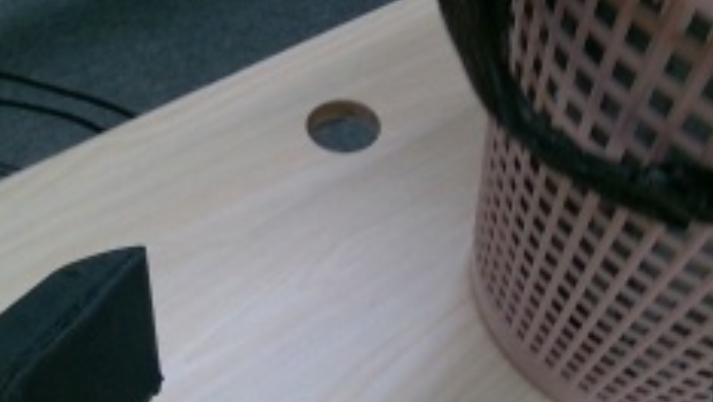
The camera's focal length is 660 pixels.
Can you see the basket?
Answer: Yes
